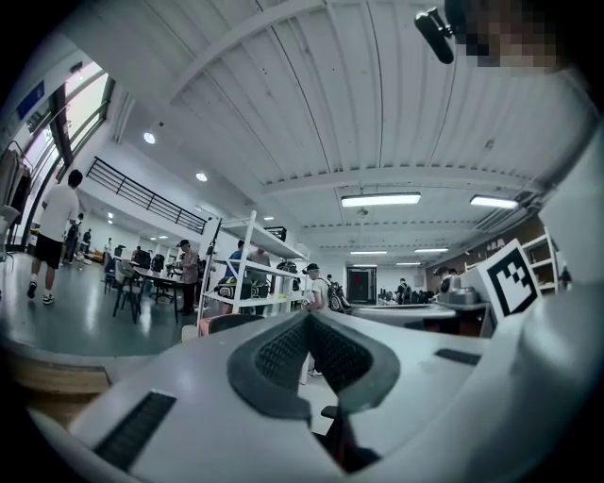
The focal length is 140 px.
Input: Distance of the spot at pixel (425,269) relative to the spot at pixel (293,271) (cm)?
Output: 581 cm
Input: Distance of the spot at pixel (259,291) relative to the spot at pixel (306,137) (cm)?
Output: 203 cm
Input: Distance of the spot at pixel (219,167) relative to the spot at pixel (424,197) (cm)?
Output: 344 cm
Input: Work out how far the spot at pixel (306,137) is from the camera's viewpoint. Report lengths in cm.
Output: 148 cm
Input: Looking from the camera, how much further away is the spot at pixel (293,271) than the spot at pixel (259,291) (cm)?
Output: 107 cm
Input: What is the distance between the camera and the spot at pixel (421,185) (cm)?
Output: 188 cm
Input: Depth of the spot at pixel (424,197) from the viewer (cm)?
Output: 214 cm
